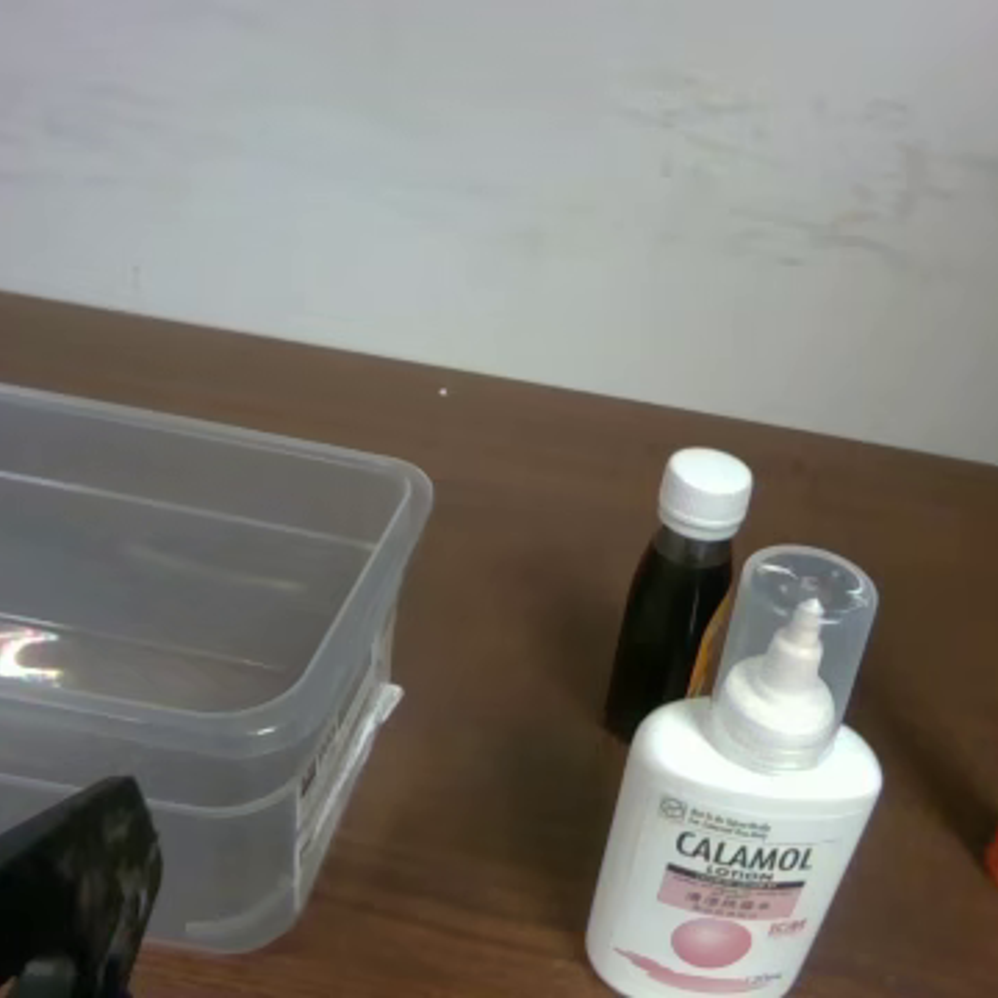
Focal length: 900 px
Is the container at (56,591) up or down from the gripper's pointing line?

Down

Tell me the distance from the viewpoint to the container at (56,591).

Roughly 13.6 inches

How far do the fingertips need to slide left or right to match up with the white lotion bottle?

1.5 inches to the right

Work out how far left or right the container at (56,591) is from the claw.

8.2 inches to the left

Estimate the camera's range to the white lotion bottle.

Roughly 8.3 inches

